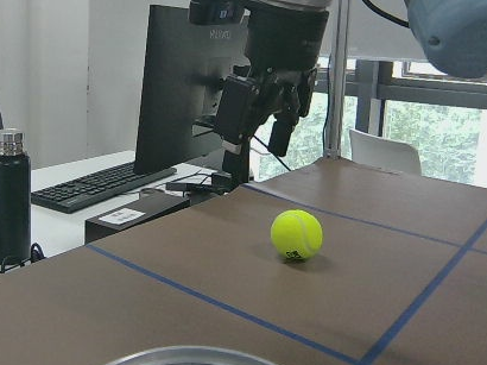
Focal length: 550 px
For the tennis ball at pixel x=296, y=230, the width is 6.8 centimeters.
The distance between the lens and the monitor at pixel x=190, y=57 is 111.3 centimeters.
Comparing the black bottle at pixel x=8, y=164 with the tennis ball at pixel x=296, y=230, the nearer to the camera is the tennis ball.
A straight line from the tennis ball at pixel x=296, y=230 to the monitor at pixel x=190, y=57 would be 47.5 centimeters long.
